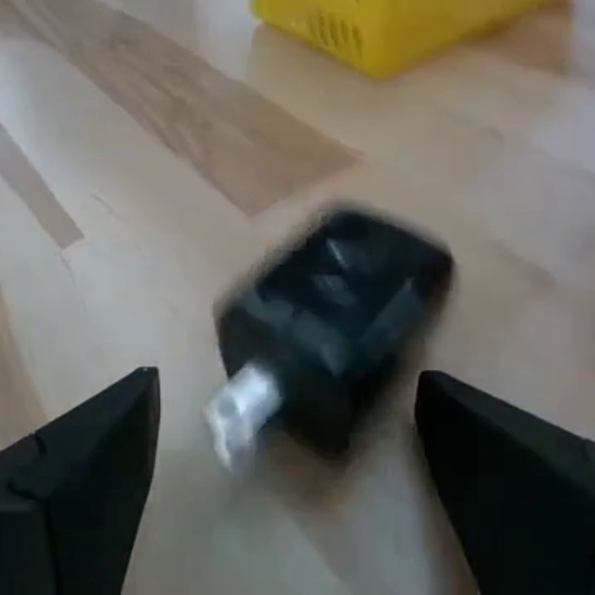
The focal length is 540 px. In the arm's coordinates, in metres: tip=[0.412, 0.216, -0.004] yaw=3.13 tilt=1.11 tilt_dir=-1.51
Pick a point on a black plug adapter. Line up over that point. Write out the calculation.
Black plug adapter: pixel (331, 323)
Going straight down, the gripper lands at: (290, 392)
Gap right in the image ≈ 0.009 m
Gap up in the image ≈ -0.002 m
Image right, in the arm's axes = (cos(yaw), sin(yaw)) = (cos(3.13), sin(3.13)) = (-1.000, 0.012)
Image up, in the arm's axes = (-sin(yaw), cos(yaw)) = (-0.012, -1.000)
Move = gap right · image right + gap up · image up = 0.009 · (-1.000, 0.012) + (-0.002) · (-0.012, -1.000) = (-0.009, 0.002) m
New position = tip + move = (0.412, 0.216) + (-0.009, 0.002) = (0.403, 0.218) m
Length of the move = √((-0.009)² + 0.002²) = 0.009 m
Lined up already (within 0.02 m)? 0.009 < 0.02, so yes
